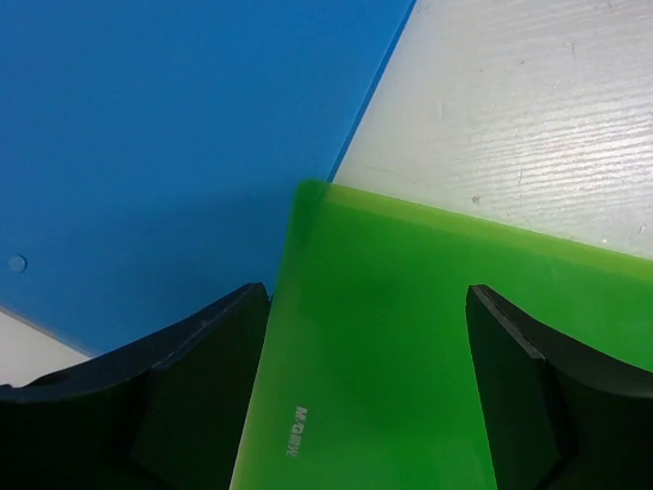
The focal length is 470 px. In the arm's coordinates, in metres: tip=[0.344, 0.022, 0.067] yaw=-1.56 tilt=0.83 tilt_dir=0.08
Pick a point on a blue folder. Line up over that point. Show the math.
Blue folder: pixel (179, 86)
Where the gripper would land: (382, 273)
Error right in the image ≈ -0.092 m
Error up in the image ≈ 0.086 m
Image right, in the arm's axes = (cos(yaw), sin(yaw)) = (cos(-1.56), sin(-1.56)) = (0.011, -1.000)
Image up, in the arm's axes = (-sin(yaw), cos(yaw)) = (1.000, 0.011)
Move = error right · image right + error up · image up = -0.092 · (0.011, -1.000) + 0.086 · (1.000, 0.011) = (0.085, 0.093) m
Goal = tip + move = (0.344, 0.022) + (0.085, 0.093) = (0.429, 0.115) m
Length of the move = √(0.085² + 0.093²) = 0.126 m
Lined up before moving (within 0.02 m)? 0.126 ≥ 0.02, so no
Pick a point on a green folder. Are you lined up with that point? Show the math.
Green folder: pixel (365, 433)
Where the gripper would land: (382, 273)
Error right in the image ≈ -0.008 m
Error up in the image ≈ -0.076 m
Image right, in the arm's axes = (cos(yaw), sin(yaw)) = (cos(-1.56), sin(-1.56)) = (0.011, -1.000)
Image up, in the arm's axes = (-sin(yaw), cos(yaw)) = (1.000, 0.011)
Move = error right · image right + error up · image up = -0.008 · (0.011, -1.000) + (-0.076) · (1.000, 0.011) = (-0.076, 0.007) m
Goal = tip + move = (0.344, 0.022) + (-0.076, 0.007) = (0.268, 0.029) m
Length of the move = √((-0.076)² + 0.007²) = 0.076 m
Lined up (within 0.02 m)? 0.076 ≥ 0.02, so no
